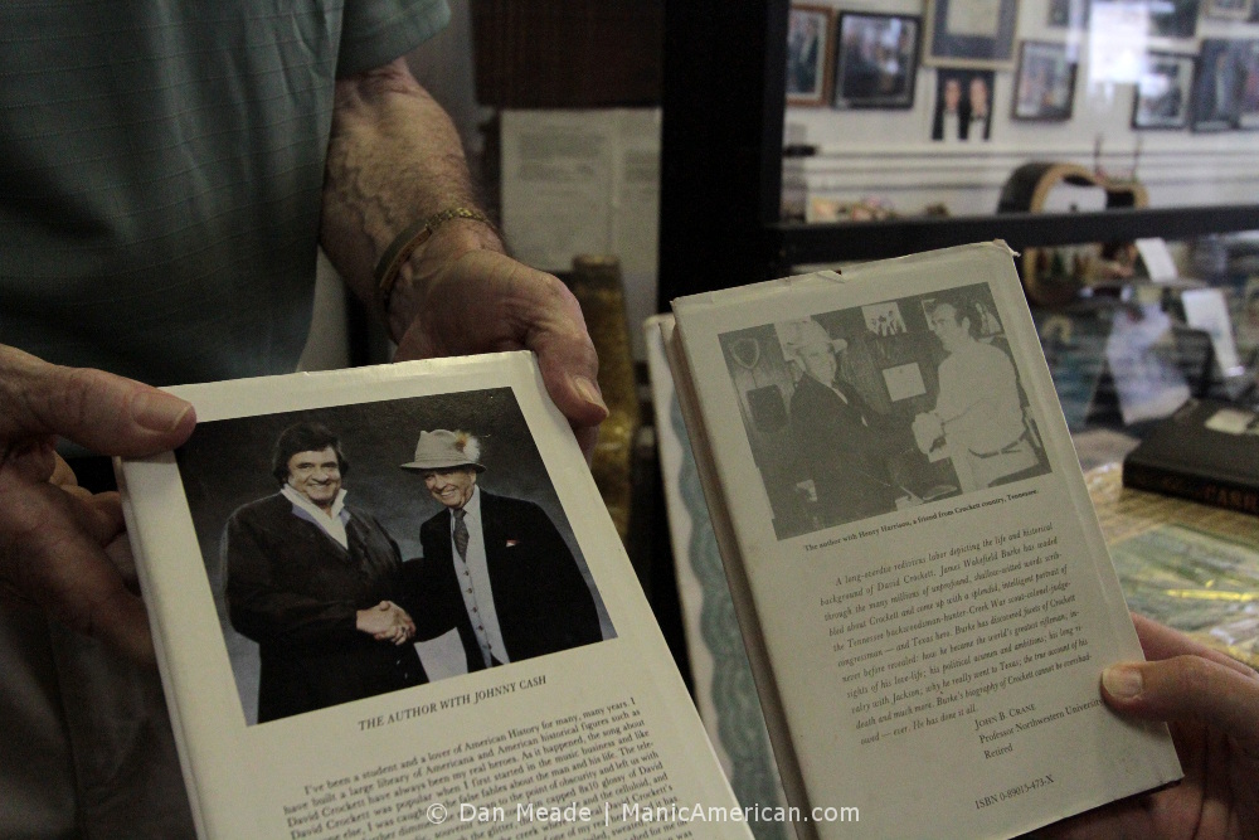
Between the spot at pixel (1010,639) and the gold bracelet, which is nearer the lens?
spot at pixel (1010,639)
Quick one: the spot at pixel (1035,695) nearer the lens than the spot at pixel (241,183)? Answer yes or no.
yes
Quick one: depth of the spot at pixel (724,379)? (in cm) Digits only.
50.8
How far does the gold bracelet @ (411,246) sit from the spot at pixel (241,183)? (in cm) Digits only.
9.0
